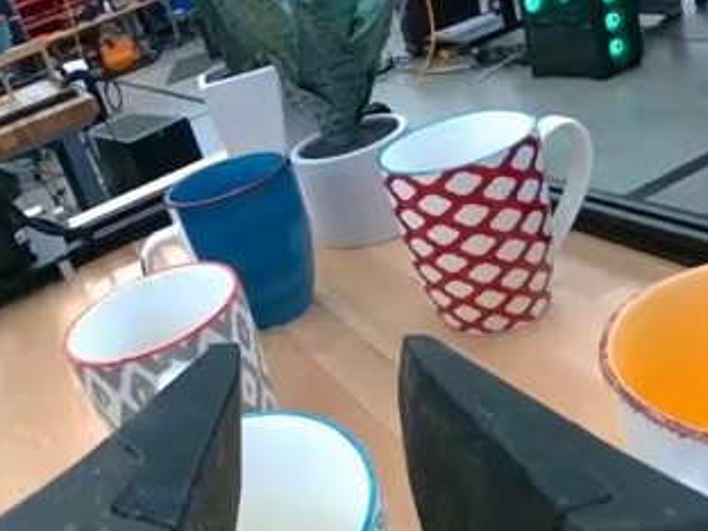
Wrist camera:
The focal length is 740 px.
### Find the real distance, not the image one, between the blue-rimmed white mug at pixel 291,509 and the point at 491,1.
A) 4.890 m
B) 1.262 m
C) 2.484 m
A

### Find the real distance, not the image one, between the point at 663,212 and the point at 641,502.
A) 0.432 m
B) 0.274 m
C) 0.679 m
A

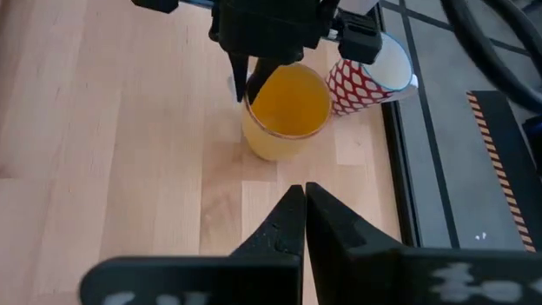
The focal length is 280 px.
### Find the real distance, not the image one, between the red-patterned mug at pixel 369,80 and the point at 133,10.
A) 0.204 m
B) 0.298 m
B

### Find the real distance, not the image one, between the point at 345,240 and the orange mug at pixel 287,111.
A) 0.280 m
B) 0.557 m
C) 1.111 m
A

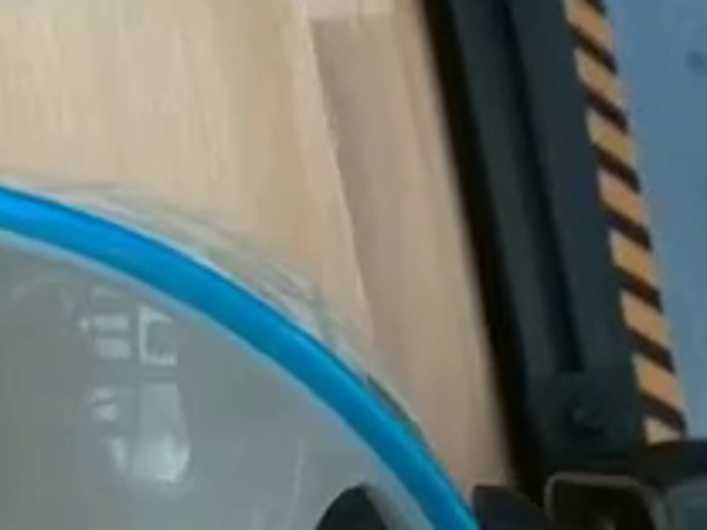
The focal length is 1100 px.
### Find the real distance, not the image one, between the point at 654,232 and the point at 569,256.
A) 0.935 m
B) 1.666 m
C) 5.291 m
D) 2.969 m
A

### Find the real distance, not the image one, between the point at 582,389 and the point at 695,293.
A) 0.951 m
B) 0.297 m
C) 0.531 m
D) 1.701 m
A

